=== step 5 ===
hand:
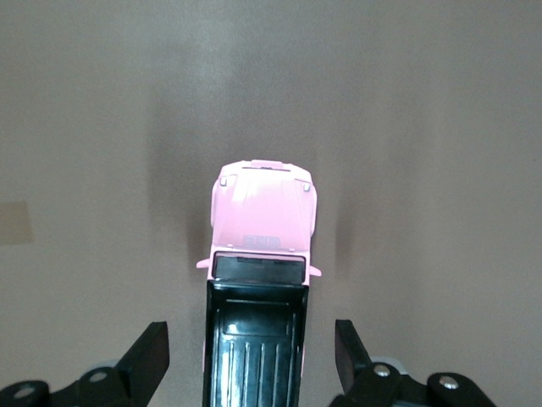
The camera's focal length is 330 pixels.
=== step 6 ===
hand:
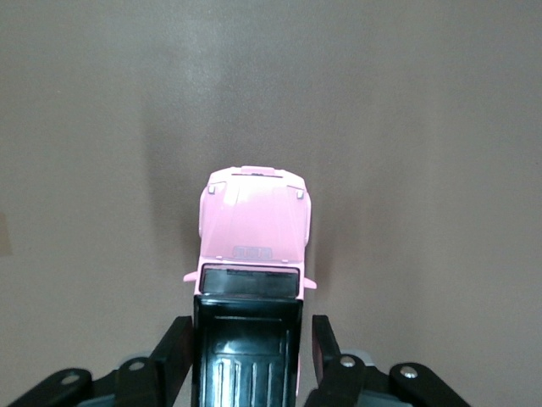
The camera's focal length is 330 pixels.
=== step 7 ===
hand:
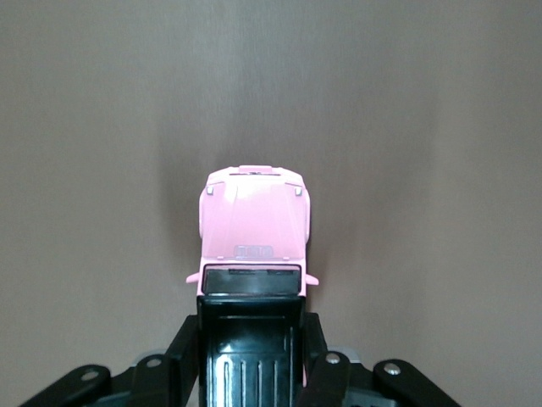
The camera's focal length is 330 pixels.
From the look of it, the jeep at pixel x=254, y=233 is 0.144 m from the camera.
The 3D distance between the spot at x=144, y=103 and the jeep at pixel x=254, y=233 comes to 0.089 m.
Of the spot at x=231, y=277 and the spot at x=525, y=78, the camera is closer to the spot at x=231, y=277.
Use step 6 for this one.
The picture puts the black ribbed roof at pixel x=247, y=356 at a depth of 0.128 m.
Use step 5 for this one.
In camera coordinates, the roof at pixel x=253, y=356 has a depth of 0.143 m.
